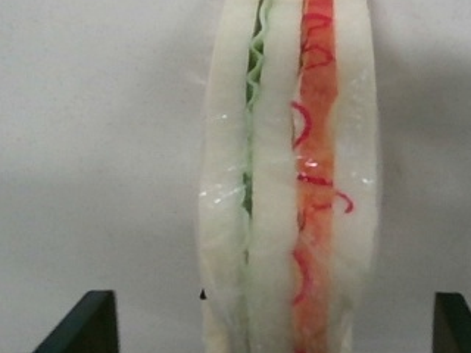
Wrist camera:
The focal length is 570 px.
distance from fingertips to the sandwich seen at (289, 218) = 3.0 centimetres
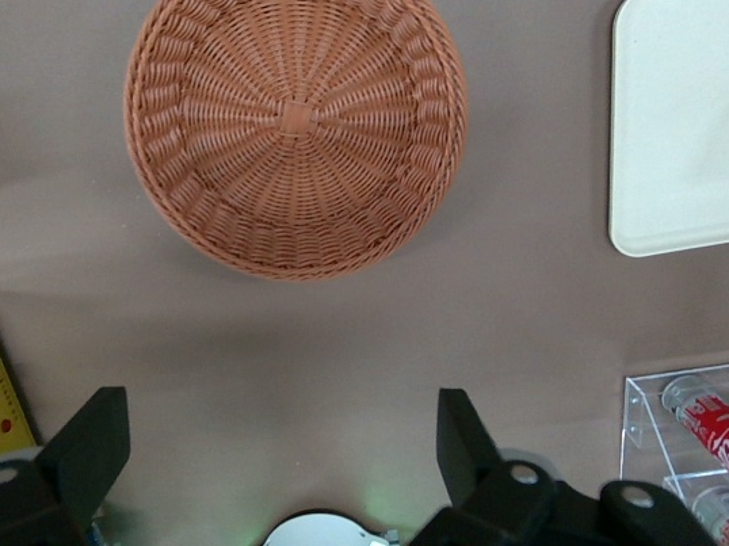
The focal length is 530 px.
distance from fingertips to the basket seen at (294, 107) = 36.0 centimetres
